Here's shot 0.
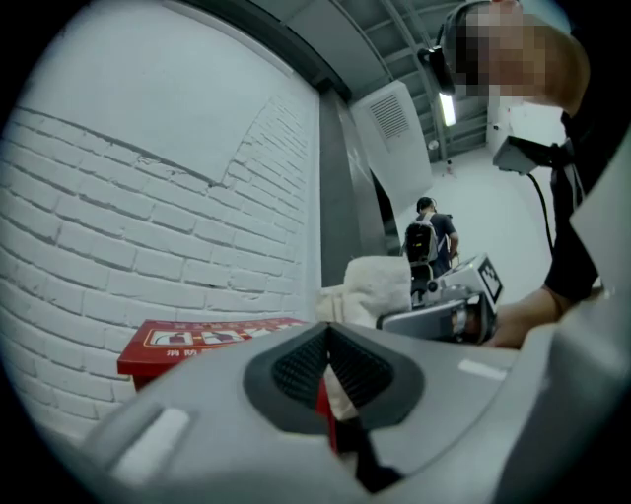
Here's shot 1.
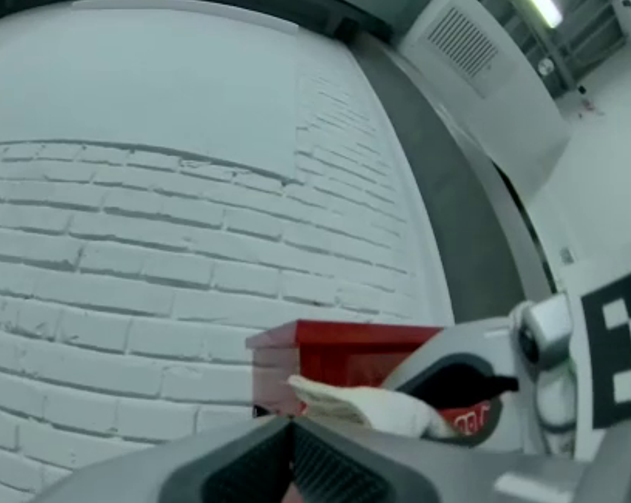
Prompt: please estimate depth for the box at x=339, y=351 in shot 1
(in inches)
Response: 6.6in

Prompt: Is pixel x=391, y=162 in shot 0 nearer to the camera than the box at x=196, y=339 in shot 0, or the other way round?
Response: The box at x=196, y=339 in shot 0

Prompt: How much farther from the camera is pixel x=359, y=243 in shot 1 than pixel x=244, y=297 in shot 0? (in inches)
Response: 7.7in

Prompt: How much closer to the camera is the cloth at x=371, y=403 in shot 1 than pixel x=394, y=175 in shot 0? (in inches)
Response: 123.7in

